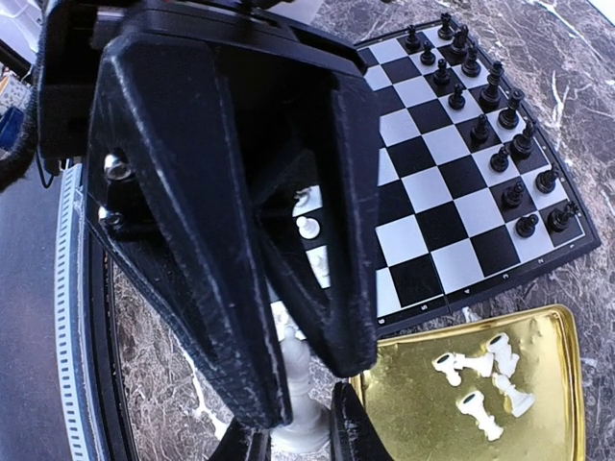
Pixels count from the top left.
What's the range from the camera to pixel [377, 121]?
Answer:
3.4 inches
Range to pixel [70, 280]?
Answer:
13.9 inches
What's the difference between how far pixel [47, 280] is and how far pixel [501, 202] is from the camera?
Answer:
6.0 inches
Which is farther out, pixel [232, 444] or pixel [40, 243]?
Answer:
pixel [40, 243]
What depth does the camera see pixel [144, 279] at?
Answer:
2.9 inches
